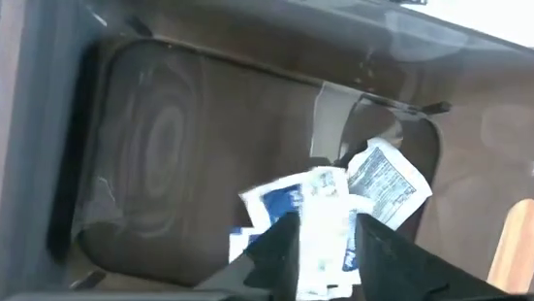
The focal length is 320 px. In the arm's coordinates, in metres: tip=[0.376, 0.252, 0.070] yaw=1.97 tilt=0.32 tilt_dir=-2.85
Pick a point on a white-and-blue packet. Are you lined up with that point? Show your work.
White-and-blue packet: pixel (322, 262)
Where the gripper would land: (323, 215)
Gap right in the picture ≈ 0.000 m
Gap up in the picture ≈ -0.024 m
Picture right, in the arm's axes = (cos(yaw), sin(yaw)) = (cos(1.97), sin(1.97)) = (-0.389, 0.921)
Picture up, in the arm's axes = (-sin(yaw), cos(yaw)) = (-0.921, -0.389)
Move = gap right × picture right + gap up × picture up = 0.000 × (-0.389, 0.921) + (-0.024) × (-0.921, -0.389) = (0.022, 0.009) m
Target = tip + move = (0.376, 0.252) + (0.022, 0.009) = (0.398, 0.261) m
Length of the move = √(0.022² + 0.009²) = 0.024 m
Lined up (within 0.02 m)? 0.024 ≥ 0.02, so no
